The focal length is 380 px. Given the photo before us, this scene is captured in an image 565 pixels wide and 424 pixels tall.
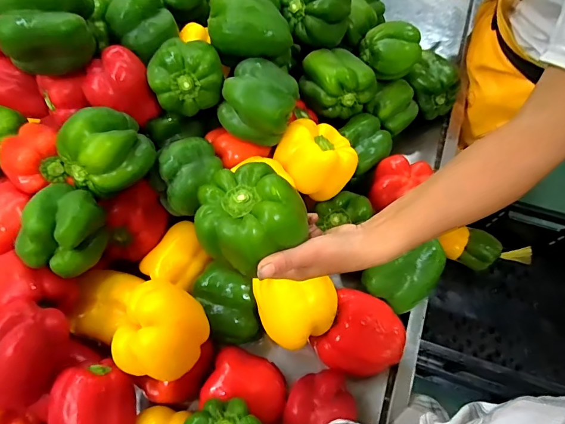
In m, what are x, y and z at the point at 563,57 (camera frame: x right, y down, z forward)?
(0.264, -0.145, 0.359)

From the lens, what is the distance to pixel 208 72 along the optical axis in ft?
1.48

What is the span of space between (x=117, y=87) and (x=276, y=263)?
0.985 feet

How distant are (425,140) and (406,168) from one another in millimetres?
165

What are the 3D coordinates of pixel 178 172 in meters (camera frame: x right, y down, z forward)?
(-0.127, -0.048, 0.465)

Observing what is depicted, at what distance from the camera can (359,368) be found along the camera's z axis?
1.459 ft

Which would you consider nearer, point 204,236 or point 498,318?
point 204,236

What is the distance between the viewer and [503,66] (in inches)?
23.34

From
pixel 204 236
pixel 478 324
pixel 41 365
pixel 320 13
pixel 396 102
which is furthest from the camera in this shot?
pixel 478 324

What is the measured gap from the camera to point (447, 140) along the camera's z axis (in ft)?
2.05

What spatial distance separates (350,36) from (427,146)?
22.7 cm

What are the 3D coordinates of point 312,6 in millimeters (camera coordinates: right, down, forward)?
(41, -286, 533)

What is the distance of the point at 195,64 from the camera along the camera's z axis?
0.44 m

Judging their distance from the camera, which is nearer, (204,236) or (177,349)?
(204,236)

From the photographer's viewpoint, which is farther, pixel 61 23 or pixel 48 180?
pixel 48 180

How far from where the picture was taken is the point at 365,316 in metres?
0.44

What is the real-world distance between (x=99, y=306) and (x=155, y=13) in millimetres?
379

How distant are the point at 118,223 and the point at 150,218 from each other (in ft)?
0.13

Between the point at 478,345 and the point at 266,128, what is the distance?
0.81 m

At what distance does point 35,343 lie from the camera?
371 millimetres

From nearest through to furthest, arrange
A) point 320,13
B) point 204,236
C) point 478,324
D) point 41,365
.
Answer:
point 204,236 < point 41,365 < point 320,13 < point 478,324

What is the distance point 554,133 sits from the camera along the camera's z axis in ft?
1.15

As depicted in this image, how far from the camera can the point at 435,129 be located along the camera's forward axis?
0.67m
